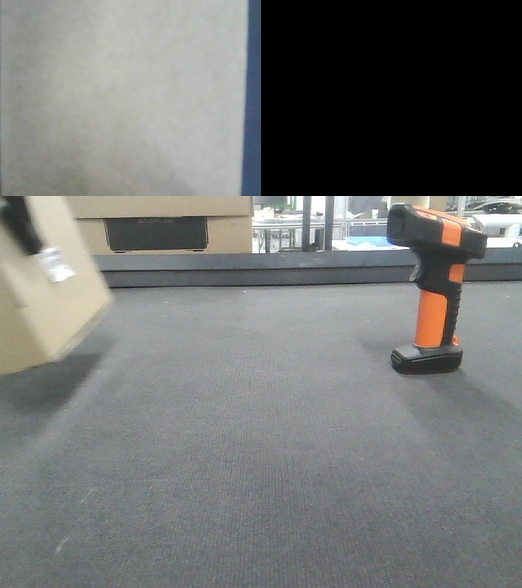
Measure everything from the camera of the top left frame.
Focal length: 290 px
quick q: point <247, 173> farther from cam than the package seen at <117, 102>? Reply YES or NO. YES
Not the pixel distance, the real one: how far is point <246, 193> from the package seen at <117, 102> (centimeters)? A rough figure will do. 20 cm
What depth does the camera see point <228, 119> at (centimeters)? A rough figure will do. 8 cm
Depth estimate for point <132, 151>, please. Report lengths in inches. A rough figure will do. 3 in
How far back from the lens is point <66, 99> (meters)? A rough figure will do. 0.07 m
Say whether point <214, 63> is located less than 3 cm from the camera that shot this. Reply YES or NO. NO
